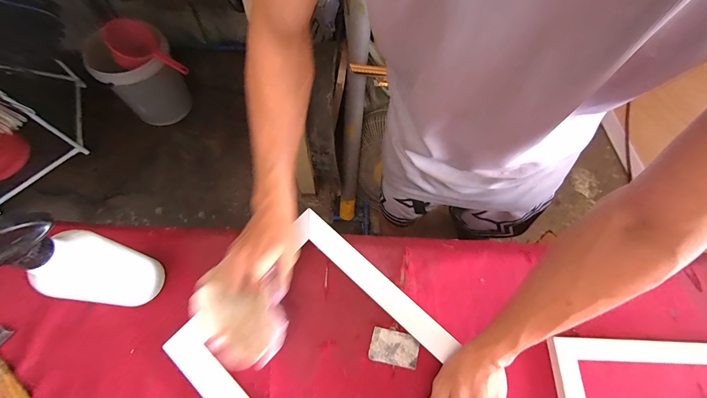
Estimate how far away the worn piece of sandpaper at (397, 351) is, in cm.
43.0
